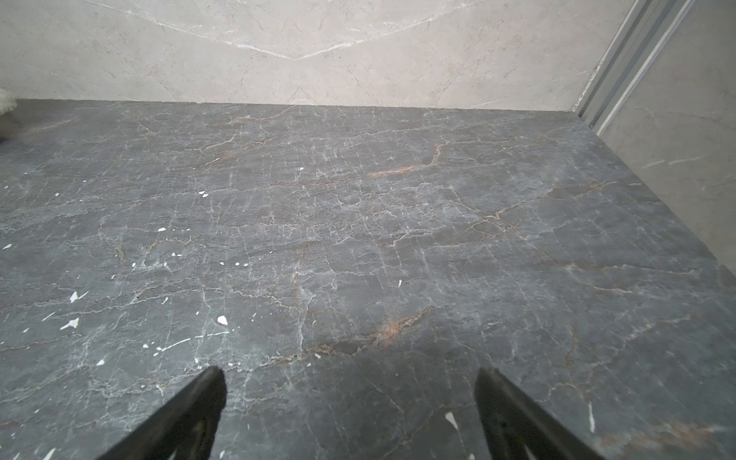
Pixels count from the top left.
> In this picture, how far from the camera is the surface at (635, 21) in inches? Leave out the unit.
12.1
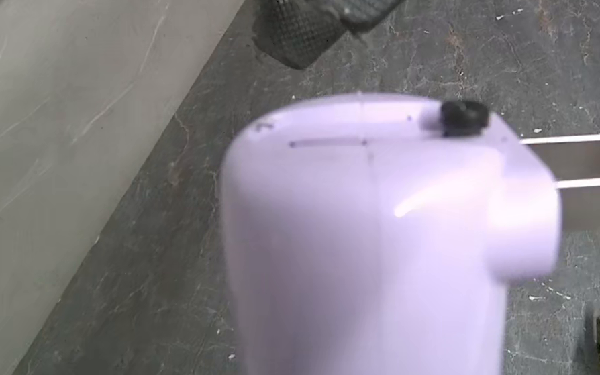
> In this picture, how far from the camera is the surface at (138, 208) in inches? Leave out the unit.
22.2
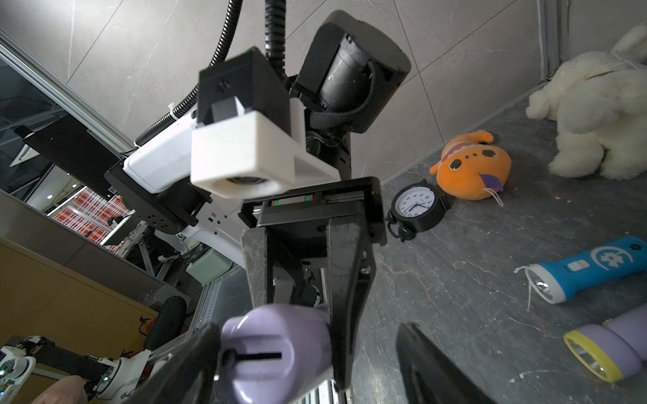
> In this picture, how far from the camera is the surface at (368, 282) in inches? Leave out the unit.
6.2
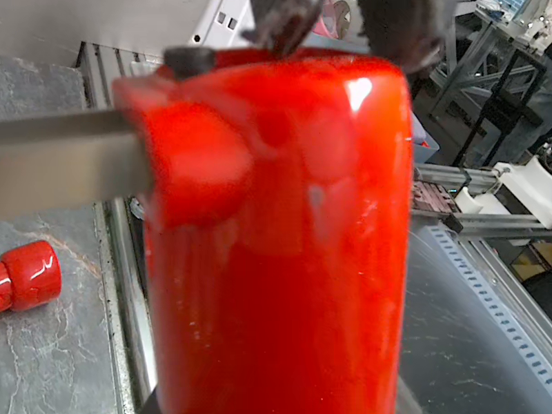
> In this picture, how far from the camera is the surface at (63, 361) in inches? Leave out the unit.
14.3
